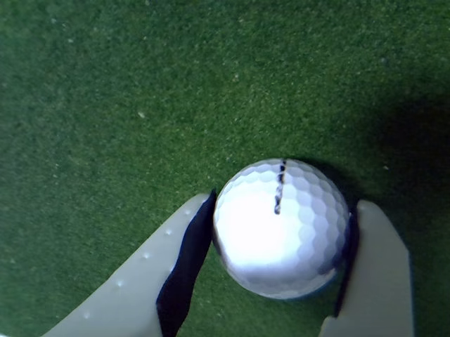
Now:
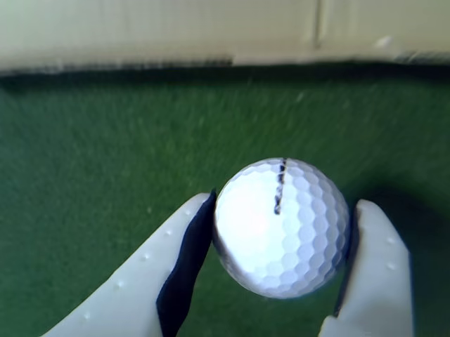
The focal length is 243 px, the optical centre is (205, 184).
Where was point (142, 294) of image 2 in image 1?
on the gripper
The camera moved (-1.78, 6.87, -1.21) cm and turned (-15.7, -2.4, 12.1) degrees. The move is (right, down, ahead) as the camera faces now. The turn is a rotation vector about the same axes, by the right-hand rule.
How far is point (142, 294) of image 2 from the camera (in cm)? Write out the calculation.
Same point in image 1: it moves with the camera, so can't triangulate
Depth by eye ~ 6.5 cm
